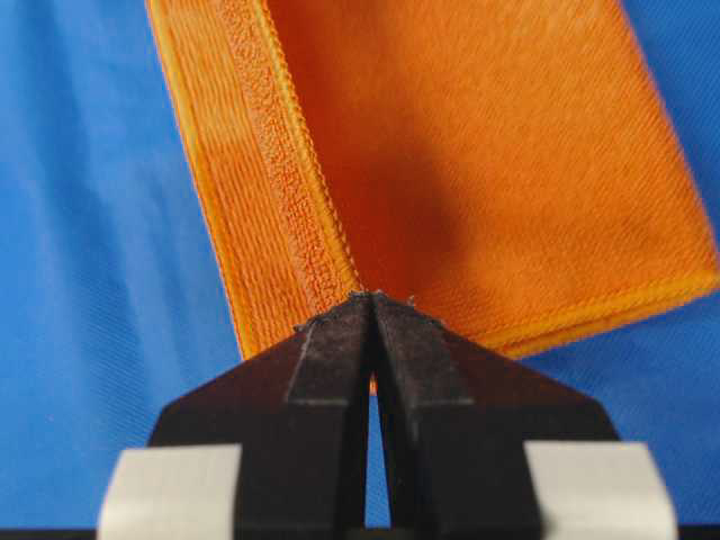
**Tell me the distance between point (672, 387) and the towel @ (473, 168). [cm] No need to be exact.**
9 cm.

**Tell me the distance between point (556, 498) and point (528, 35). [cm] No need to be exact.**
18 cm.

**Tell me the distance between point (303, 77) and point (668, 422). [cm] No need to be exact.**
15 cm.

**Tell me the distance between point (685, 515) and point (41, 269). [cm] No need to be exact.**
22 cm.

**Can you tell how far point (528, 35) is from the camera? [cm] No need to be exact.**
22 cm.

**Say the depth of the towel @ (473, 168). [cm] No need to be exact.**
22 cm.

